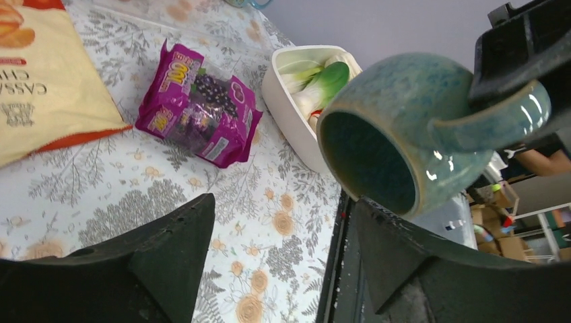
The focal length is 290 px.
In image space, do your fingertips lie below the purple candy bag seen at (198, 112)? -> Yes.
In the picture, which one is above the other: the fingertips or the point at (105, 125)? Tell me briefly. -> The point at (105, 125) appears above the fingertips in the picture.
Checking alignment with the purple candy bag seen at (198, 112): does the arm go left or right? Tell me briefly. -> Easy: left.
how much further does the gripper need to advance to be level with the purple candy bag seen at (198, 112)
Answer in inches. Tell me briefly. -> 8.5 inches forward.
